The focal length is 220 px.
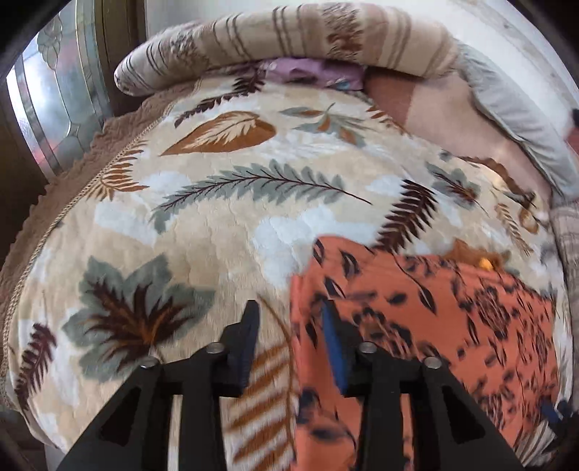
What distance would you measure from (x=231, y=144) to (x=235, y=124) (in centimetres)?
4.6

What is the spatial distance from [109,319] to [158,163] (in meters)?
0.210

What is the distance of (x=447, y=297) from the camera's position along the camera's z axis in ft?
0.578

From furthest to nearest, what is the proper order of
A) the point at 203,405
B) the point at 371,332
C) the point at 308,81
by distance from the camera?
the point at 308,81 → the point at 371,332 → the point at 203,405

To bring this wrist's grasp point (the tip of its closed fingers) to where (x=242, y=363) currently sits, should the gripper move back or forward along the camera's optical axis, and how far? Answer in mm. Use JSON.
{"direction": "back", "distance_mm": 57}

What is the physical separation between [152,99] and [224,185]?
0.343 meters

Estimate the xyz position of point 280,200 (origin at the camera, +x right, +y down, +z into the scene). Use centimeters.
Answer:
(-0.8, -5.1, 23.2)

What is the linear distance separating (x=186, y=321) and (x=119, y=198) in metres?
0.186

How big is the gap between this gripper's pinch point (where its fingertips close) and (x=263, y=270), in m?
0.063

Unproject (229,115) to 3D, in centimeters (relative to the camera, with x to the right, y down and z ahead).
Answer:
(-9.5, -21.5, 30.5)

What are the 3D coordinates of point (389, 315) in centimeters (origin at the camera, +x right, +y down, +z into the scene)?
(8.0, 5.3, 15.8)

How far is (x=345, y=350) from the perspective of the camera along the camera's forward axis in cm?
7.8

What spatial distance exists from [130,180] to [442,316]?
1.275 feet

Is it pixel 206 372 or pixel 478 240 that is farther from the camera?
pixel 478 240

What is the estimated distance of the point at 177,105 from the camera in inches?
12.90

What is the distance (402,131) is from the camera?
0.379 m

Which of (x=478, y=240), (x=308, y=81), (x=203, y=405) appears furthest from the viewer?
(x=308, y=81)

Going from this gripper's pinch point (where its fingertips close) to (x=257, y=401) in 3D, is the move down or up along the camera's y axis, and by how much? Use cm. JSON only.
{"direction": "down", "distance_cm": 7.5}

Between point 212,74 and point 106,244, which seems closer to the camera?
point 106,244

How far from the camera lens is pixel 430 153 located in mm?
358

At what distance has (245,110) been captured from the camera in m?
0.326

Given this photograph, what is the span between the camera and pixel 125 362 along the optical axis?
0.409 ft

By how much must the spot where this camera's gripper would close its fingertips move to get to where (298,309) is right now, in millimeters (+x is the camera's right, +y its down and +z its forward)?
(7, 6, 17)

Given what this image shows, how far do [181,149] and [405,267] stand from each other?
0.315m

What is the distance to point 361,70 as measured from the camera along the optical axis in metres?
0.349

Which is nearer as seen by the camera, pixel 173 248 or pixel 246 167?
pixel 173 248

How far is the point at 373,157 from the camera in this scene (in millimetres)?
303
